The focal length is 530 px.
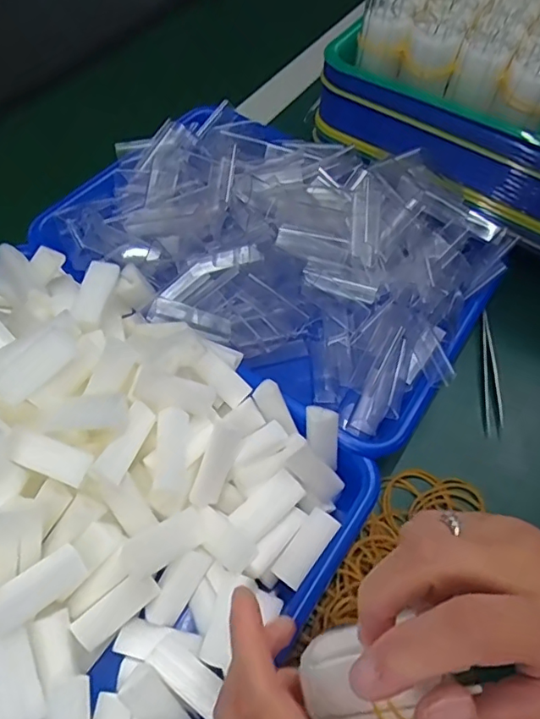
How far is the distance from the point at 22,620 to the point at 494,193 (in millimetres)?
436

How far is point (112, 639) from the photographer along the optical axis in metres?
0.28

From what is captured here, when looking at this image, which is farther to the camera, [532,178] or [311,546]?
[532,178]

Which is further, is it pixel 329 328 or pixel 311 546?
pixel 329 328

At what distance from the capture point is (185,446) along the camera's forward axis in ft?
0.99

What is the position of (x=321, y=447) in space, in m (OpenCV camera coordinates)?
(0.031, 0.054, 0.326)

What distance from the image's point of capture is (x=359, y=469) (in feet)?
1.11

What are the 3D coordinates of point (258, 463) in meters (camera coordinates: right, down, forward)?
(-0.007, 0.062, 0.316)

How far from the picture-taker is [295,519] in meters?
0.31

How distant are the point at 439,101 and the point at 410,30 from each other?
58mm

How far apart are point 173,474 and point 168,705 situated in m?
0.11

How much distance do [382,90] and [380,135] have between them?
36 millimetres

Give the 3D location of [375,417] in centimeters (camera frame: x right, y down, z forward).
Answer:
(7.1, 3.9, 35.9)

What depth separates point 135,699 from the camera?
25.8 cm

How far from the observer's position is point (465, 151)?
423 mm

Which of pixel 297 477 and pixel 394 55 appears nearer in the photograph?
pixel 297 477

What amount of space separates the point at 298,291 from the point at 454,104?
188 mm

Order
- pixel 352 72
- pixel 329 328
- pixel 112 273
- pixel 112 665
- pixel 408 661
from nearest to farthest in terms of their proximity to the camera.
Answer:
pixel 408 661
pixel 112 665
pixel 112 273
pixel 329 328
pixel 352 72

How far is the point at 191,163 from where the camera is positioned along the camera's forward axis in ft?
1.51

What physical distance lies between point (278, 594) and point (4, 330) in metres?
0.22

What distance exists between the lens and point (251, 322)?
38.2 centimetres

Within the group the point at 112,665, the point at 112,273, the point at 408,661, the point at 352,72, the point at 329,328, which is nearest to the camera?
the point at 408,661

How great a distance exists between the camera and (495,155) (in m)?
0.41
